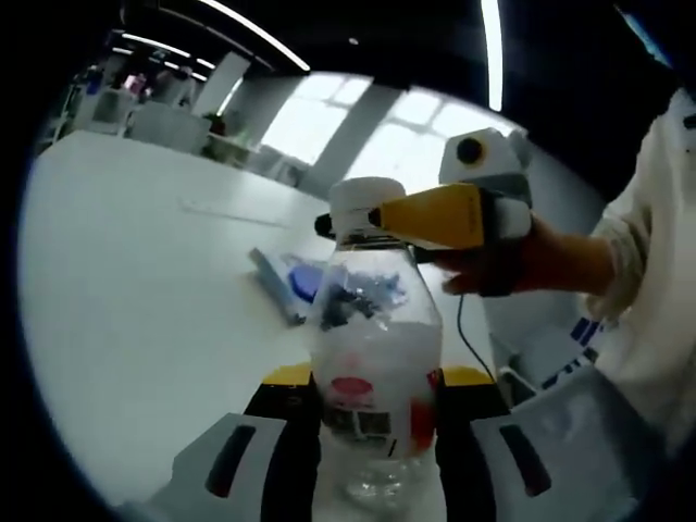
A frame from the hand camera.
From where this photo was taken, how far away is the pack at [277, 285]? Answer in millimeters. In this image, the depth of the pack at [277, 285] is roughly 249 millimeters.
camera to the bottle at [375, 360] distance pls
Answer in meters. In camera coordinates, the bottle at [375, 360] has a depth of 0.07 meters.
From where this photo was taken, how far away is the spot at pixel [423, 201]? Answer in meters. Along the camera's viewing axis, the spot at pixel [423, 201] is 0.07 meters out.
